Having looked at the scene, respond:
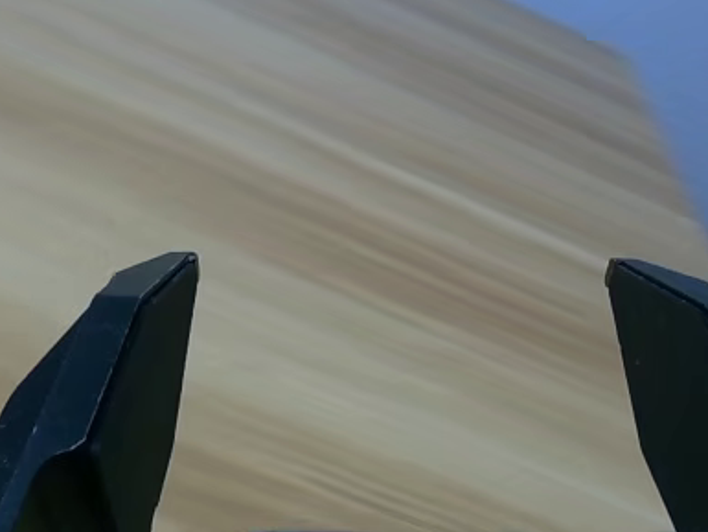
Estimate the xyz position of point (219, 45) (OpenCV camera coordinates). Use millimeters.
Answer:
(-111, -183, 595)

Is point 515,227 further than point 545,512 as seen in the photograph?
Yes

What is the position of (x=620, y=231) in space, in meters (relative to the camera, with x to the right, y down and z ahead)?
(0.213, -0.028, 0.584)

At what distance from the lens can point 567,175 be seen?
0.63 m

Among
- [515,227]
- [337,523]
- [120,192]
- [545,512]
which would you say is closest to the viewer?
[337,523]

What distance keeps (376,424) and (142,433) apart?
0.24 metres

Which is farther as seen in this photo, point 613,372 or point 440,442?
point 613,372

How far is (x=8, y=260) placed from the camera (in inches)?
12.97

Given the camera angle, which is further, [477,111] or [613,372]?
[477,111]

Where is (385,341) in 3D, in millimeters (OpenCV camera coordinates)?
(16, 39, 378)

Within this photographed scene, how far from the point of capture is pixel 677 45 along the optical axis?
101.4cm

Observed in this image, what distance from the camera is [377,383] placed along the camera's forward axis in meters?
0.35

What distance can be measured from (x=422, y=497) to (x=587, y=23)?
0.87 meters

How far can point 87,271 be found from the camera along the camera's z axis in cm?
34.2

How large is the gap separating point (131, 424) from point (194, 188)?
13.52 inches

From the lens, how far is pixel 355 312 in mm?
388

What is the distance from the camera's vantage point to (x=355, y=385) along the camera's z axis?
1.137 ft

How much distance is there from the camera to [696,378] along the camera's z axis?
0.10 m

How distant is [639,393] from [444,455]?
0.22 metres

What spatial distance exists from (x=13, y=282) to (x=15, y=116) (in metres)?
0.14

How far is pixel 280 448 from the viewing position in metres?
0.30

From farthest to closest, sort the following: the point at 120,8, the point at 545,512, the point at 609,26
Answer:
the point at 609,26, the point at 120,8, the point at 545,512

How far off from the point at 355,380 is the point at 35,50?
0.32 metres
